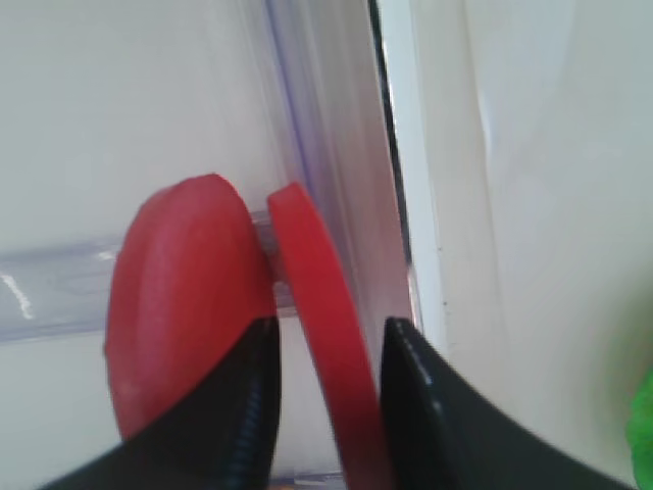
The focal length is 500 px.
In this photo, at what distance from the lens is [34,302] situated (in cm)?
18.4

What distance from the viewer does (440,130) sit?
14.7 cm

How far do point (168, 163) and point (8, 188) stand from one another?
0.187 feet

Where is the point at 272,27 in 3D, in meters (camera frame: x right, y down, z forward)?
(-0.015, -0.054, 0.140)

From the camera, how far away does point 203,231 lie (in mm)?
110

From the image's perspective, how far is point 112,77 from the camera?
150mm

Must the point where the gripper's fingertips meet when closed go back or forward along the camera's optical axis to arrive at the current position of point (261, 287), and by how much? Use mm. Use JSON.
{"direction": "forward", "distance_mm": 29}

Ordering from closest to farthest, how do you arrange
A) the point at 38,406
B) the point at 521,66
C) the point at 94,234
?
the point at 521,66
the point at 94,234
the point at 38,406

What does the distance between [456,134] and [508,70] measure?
22 millimetres

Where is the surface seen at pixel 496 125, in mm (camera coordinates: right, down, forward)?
(49, -28, 145)

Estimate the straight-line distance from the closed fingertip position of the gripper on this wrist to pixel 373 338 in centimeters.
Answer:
5.8

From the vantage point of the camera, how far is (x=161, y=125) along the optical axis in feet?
0.51

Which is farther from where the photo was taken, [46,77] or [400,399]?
[46,77]

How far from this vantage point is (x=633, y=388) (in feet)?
0.57

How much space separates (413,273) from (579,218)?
5.2 centimetres

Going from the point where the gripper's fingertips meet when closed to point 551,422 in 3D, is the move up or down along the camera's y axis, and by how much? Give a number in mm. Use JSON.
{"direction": "down", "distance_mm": 44}

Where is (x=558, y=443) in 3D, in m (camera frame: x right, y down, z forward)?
(0.085, 0.081, 0.186)

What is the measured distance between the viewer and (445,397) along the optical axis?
82 millimetres

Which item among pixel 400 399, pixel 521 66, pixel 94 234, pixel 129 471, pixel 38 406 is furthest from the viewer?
pixel 38 406

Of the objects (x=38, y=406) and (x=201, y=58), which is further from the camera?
(x=38, y=406)

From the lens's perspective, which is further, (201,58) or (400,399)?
(201,58)

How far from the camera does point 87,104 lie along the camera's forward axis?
0.15 m

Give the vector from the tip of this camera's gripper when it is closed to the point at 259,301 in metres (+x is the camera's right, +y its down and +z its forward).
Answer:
(-0.021, -0.005, 0.026)

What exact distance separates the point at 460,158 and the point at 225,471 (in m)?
0.11

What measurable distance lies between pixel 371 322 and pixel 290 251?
0.299 feet

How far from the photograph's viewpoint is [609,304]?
0.16 metres

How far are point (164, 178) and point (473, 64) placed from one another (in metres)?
0.10
